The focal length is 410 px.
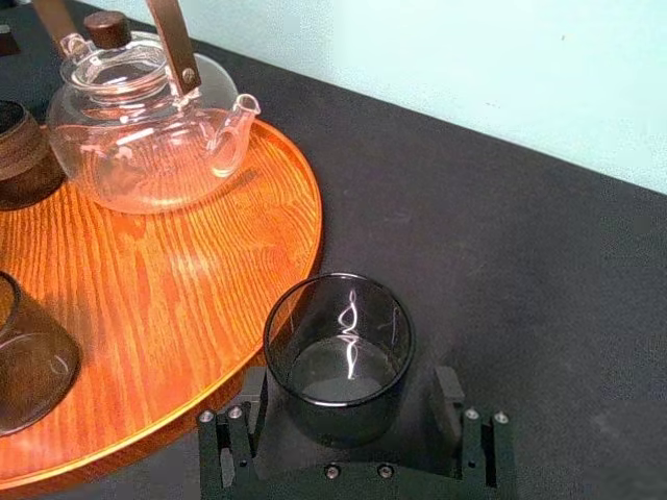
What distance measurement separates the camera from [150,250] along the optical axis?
290 mm

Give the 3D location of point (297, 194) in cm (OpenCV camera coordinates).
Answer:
(-3.0, -4.8, 32.0)

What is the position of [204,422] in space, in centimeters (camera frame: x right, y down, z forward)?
(-4.8, 6.0, 14.8)

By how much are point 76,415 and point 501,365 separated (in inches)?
9.00

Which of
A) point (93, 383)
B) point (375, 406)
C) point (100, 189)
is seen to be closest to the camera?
point (375, 406)

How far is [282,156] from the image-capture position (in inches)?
13.87

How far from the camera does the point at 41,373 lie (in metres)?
0.203

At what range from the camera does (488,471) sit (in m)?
0.139

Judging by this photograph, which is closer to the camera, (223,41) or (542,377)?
(542,377)

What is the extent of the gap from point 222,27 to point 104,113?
0.300 meters

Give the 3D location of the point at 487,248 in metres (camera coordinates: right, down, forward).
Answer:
(0.103, -0.005, 0.279)

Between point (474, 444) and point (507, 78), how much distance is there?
30.1cm

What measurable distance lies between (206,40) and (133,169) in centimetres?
34.5

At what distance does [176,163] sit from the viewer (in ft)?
0.917

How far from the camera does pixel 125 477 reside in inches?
7.68

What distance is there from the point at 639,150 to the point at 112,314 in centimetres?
39.5

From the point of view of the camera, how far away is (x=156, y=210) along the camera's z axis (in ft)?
0.978

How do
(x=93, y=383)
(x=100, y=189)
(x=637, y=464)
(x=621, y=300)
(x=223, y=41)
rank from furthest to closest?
(x=223, y=41) → (x=100, y=189) → (x=621, y=300) → (x=93, y=383) → (x=637, y=464)

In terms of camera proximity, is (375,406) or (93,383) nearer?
(375,406)

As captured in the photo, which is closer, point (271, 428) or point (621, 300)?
point (271, 428)

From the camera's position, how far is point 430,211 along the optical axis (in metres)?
0.304

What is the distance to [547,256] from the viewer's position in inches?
10.69

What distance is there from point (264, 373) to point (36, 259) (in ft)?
0.733
